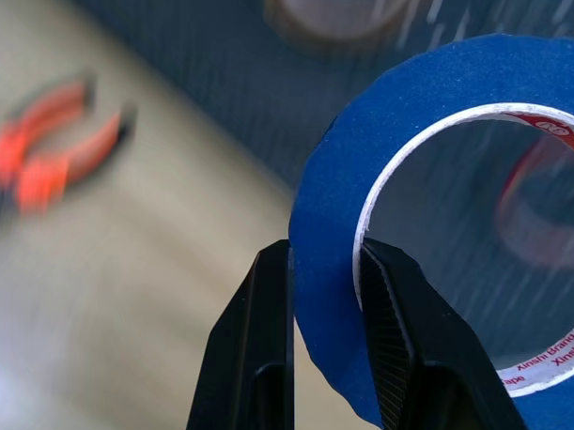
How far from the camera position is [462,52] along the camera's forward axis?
3.79 inches

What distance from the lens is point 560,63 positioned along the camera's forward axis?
95 millimetres

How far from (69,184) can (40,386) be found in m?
0.126

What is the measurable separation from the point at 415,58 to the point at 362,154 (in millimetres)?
30

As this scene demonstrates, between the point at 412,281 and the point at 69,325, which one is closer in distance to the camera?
the point at 412,281

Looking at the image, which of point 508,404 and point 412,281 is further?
point 412,281

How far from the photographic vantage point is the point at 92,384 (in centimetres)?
20.9

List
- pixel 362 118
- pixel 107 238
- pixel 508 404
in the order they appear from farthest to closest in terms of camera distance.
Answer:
1. pixel 107 238
2. pixel 362 118
3. pixel 508 404

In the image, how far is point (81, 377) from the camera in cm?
20.6

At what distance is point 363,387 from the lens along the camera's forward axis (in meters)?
0.095

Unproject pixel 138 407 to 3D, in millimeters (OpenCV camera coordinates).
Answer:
(-89, 115, 218)

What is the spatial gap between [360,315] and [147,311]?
0.194 meters

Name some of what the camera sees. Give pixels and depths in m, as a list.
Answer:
- tape (329, 273): 0.095 m

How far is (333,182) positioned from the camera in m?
0.096

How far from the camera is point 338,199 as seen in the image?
95 millimetres

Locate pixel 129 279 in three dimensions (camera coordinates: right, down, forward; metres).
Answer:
(-0.107, 0.044, 0.250)

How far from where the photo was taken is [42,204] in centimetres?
23.1
